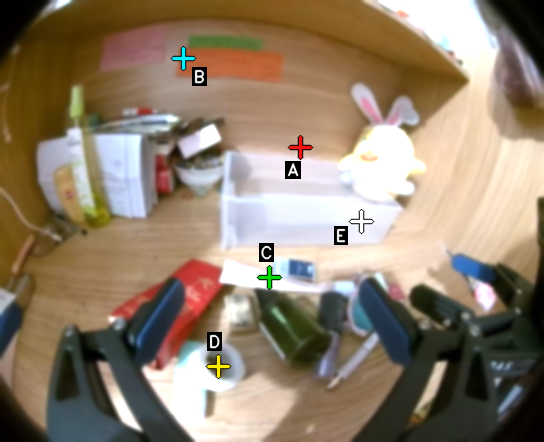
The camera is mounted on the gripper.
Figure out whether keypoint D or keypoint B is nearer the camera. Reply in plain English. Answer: Keypoint D is the nearer one.
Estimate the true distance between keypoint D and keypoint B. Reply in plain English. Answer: That's roughly 46.9 cm.
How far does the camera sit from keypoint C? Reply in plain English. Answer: The depth is 21.4 cm.
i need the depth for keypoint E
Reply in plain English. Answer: About 27.1 cm.
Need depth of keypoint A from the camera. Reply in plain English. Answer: Looks like 45.7 cm.
